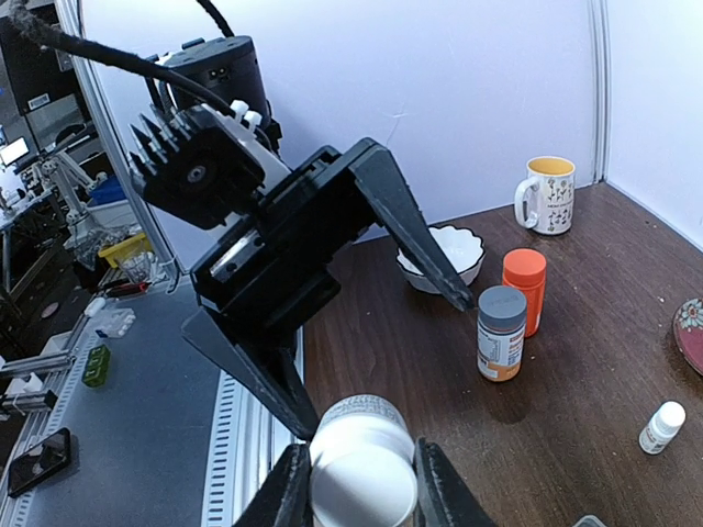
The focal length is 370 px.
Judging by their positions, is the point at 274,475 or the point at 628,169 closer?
the point at 274,475

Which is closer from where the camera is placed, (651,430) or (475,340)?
(651,430)

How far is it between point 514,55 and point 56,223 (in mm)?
4437

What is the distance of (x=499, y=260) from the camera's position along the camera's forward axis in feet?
1.923

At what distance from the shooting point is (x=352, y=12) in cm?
54.8

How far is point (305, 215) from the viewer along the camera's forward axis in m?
0.172

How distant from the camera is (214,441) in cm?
40.7

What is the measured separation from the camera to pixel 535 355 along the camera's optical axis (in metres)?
0.420

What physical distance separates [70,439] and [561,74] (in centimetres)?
115.0

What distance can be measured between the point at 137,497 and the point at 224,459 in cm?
13.6

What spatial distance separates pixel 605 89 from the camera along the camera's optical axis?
64.2 cm

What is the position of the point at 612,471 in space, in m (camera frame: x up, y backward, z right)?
(-0.211, -0.270, 0.256)

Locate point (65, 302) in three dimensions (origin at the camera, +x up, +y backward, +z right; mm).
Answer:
(-353, -2475, -2470)

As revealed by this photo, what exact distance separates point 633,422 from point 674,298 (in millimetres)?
236

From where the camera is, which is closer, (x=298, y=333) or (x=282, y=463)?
(x=282, y=463)

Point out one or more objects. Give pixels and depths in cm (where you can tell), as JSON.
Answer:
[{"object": "orange bottle", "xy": [524, 289]}, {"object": "grey-capped bottle", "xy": [502, 332], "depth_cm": 35.2}, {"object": "yellow mug", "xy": [549, 194], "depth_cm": 55.7}, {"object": "white bowl", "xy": [446, 256]}]

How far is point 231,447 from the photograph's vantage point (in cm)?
39.8

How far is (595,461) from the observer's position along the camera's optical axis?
28.6 cm
